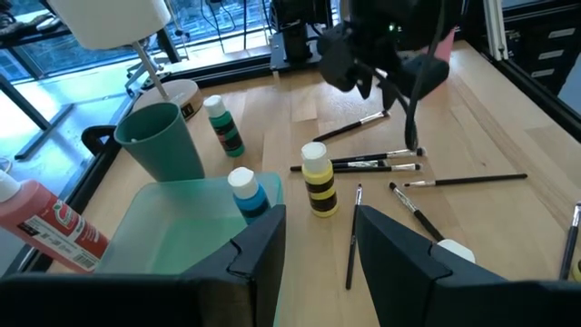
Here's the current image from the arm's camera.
If a sideways scanning beam hits the dark green cup after the yellow bottle at pixel <318, 167>, is it travelling toward the left or right?

left

A speaker who always confuses left and right asks for 'the left one' of the dark green cup and the tall pink bottle at pixel <39, 218> in this picture. Which do they actually want, the dark green cup or the tall pink bottle at pixel <39, 218>?

the dark green cup

To find the tall pink bottle at pixel <39, 218> in the image after spotting the yellow bottle at pixel <318, 167>, should I look left or right?

left

